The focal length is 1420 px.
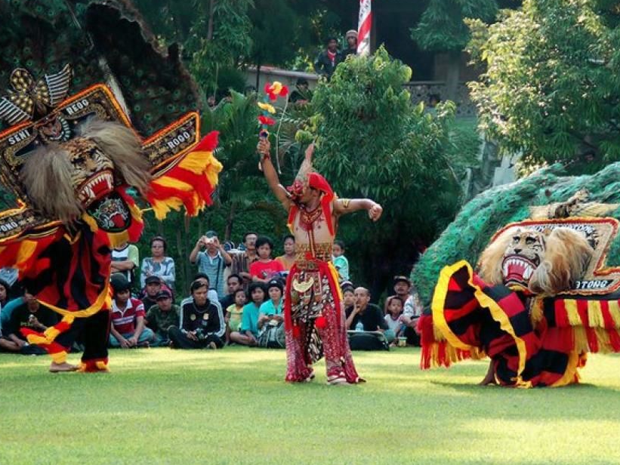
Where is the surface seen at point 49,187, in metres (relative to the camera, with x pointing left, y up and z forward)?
(2.06, 0.35, 11.17)

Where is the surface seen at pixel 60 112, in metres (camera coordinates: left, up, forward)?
(2.04, 0.99, 11.58)

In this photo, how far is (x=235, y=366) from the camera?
12810mm

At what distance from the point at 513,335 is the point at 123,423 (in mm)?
3782

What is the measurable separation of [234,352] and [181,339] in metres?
0.93

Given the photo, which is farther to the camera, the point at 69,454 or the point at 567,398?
the point at 567,398

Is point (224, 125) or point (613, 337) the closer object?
point (613, 337)

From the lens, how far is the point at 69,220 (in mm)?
11255

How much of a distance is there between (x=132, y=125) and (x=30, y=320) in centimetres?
307

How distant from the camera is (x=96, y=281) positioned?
37.9ft

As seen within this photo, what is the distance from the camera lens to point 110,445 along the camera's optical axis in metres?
6.93

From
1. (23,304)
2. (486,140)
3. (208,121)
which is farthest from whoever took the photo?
(486,140)

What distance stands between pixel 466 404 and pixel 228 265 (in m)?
8.60

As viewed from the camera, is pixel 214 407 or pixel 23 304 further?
pixel 23 304

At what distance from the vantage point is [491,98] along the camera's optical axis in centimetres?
2152

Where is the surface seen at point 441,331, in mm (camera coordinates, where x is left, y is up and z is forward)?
(-992, -744, 10693)

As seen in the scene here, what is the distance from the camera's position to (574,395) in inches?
391

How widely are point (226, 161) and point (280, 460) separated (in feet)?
46.7

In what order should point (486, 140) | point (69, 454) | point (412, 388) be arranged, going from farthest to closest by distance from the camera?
point (486, 140), point (412, 388), point (69, 454)

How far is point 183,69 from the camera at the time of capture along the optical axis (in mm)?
12921

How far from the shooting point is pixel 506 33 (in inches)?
844

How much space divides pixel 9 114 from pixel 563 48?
36.7 feet

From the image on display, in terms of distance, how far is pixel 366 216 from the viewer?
2128cm
